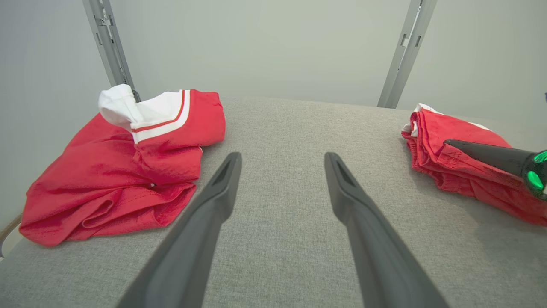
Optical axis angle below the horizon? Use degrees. 42
